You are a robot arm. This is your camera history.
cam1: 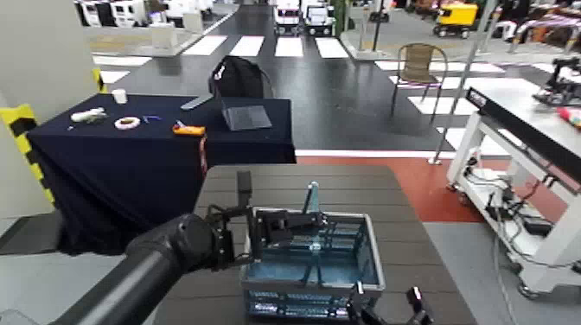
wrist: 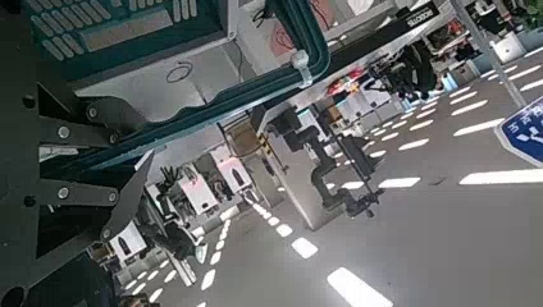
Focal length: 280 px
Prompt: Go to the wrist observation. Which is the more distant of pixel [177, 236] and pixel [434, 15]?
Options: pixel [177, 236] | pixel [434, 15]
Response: pixel [177, 236]

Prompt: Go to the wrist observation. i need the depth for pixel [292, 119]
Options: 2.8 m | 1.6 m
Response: 1.6 m

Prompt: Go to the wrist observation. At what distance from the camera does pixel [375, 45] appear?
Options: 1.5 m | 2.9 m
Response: 1.5 m

